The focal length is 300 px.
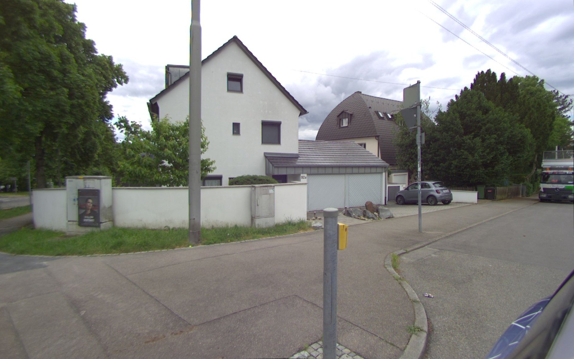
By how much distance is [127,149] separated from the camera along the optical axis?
9.78 m

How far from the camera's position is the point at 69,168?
29722mm

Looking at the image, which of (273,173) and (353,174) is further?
(353,174)

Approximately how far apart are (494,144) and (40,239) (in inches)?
1012

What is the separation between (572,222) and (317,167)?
11.1 meters

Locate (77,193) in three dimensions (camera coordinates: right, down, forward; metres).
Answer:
(-5.18, 0.43, 7.48)

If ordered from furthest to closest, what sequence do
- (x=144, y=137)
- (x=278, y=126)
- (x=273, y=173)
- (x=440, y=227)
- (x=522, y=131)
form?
(x=522, y=131) → (x=278, y=126) → (x=273, y=173) → (x=144, y=137) → (x=440, y=227)

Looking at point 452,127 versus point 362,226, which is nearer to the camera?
point 362,226

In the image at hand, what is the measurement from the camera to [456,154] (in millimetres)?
22873

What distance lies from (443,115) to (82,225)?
2440 centimetres

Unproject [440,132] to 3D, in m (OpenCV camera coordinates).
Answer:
(12.23, -3.29, 23.03)

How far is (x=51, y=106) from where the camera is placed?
10.5 m

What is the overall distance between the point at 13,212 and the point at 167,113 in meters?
11.0

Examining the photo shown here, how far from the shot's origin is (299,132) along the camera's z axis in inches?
703

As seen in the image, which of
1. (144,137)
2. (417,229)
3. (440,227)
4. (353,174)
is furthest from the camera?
(353,174)

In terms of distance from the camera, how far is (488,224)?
10.3 m

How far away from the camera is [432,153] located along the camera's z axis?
78.6 feet

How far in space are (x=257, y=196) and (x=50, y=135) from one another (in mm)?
23395

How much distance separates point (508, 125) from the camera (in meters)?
21.5

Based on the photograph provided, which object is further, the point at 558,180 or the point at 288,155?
the point at 558,180

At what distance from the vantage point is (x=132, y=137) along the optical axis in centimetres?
1062

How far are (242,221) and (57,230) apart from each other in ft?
16.8

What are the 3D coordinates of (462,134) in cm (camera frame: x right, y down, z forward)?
(1395, -313, 2303)
